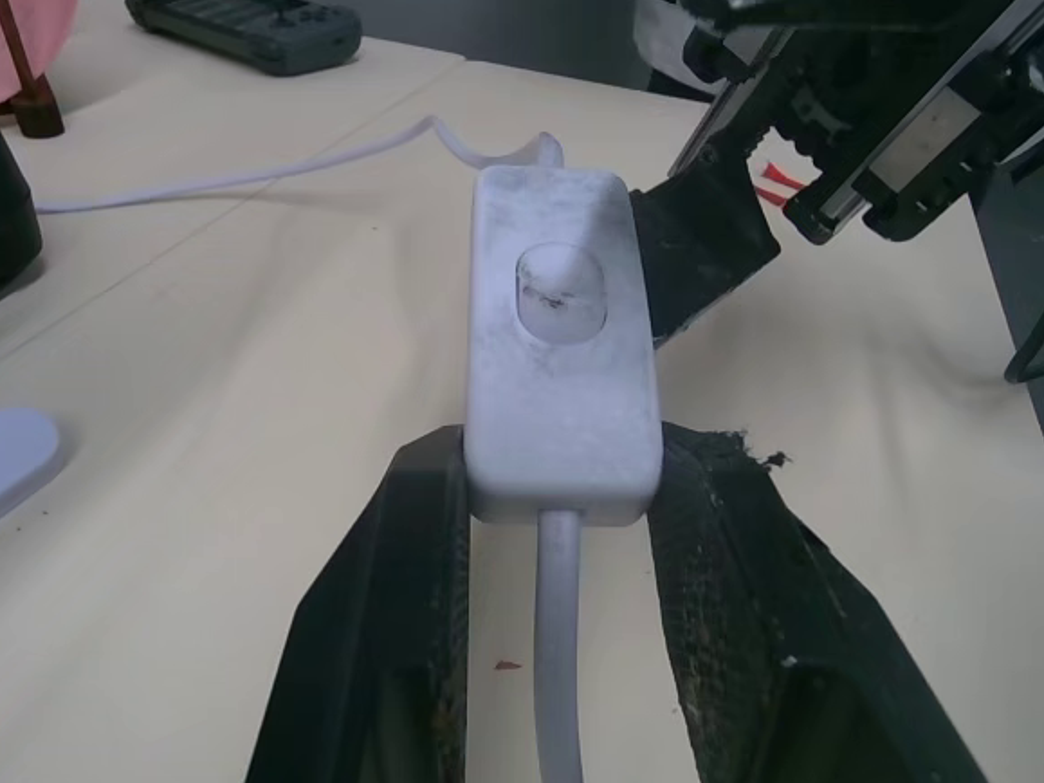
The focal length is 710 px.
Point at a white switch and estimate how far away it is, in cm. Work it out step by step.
Position in the image: (559, 332)
Endpoints: (469, 345), (651, 345)
Apparent size = 651 − 469 = 182 px
True size ≈ 2.4 cm
Distance = focal length × true size / apparent size = 710 × 2.4 / 182 = 9.4 cm
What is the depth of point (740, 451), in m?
0.081
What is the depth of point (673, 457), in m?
0.085
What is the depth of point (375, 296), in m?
0.324
